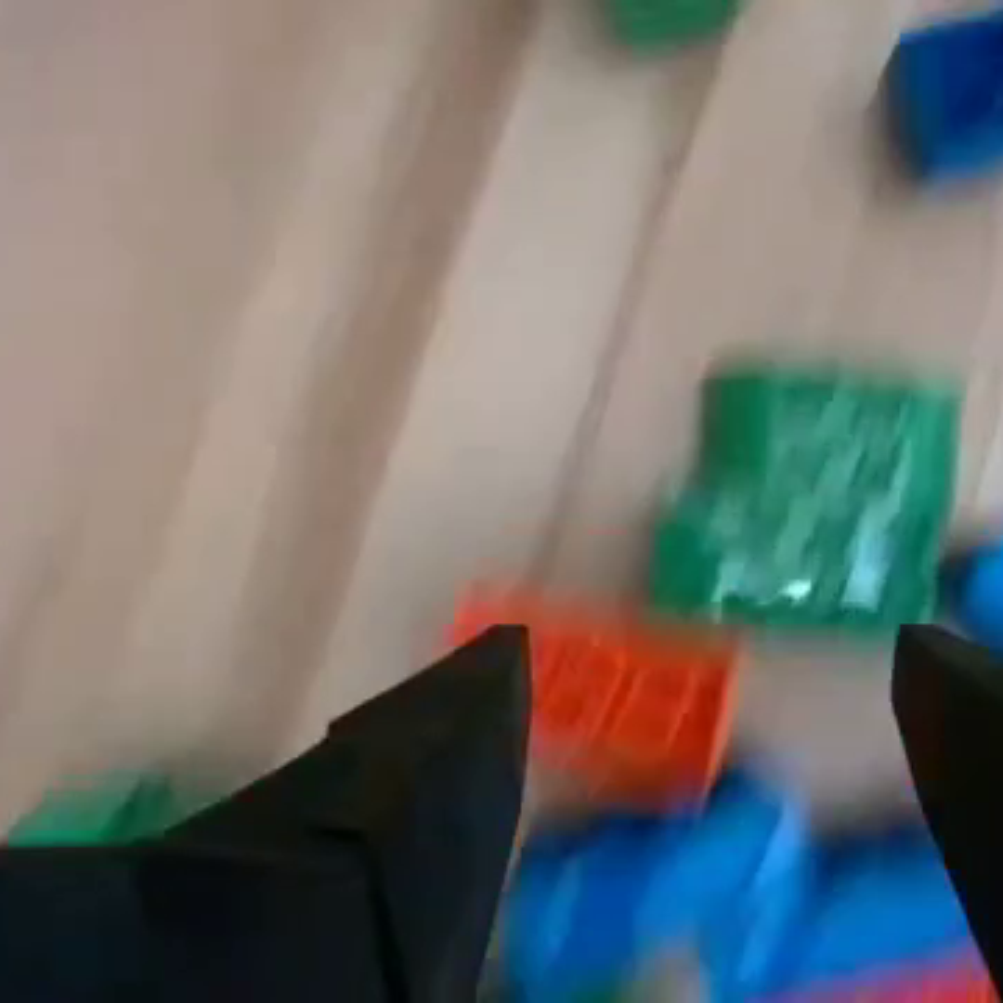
If you're looking at the green block at pixel <812, 502> in the image and want to look at the orange block at pixel <589, 697> next, which way do you shift your gaze, left or right? left
Does a tool sliding straight from the orange block at pixel <589, 697> to the green block at pixel <812, 502> move toward the image's left edge? no
